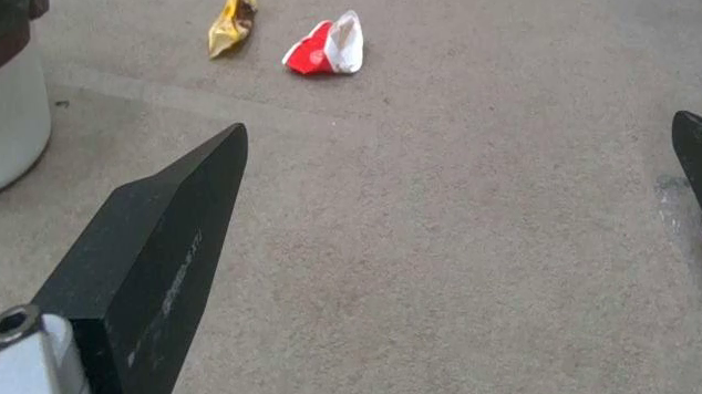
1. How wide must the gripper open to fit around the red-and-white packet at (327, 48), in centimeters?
11.7 cm.
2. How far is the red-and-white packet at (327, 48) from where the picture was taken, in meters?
0.922 m.
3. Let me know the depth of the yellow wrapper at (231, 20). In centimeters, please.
97.8 cm.
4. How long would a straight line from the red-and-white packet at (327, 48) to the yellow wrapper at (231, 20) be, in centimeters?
19.7 cm.
